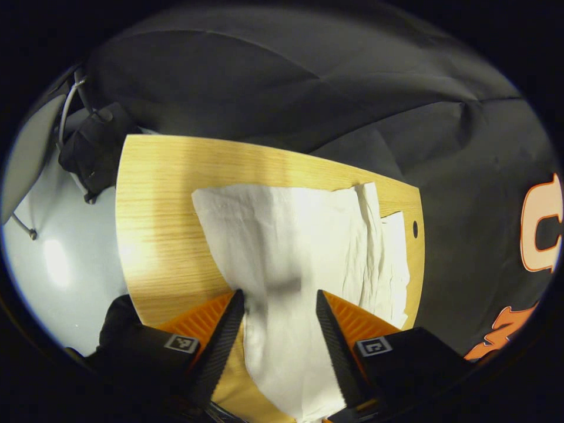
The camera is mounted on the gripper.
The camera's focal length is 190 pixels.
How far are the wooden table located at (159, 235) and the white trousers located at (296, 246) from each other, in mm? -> About 135 mm.
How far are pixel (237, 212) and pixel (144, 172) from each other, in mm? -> About 93 mm.
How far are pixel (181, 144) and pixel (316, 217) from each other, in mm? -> About 171 mm.
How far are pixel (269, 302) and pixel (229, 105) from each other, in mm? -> About 620 mm.
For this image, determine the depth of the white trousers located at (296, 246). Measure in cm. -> About 19.6 cm.
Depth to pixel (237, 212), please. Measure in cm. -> About 16.4 cm.
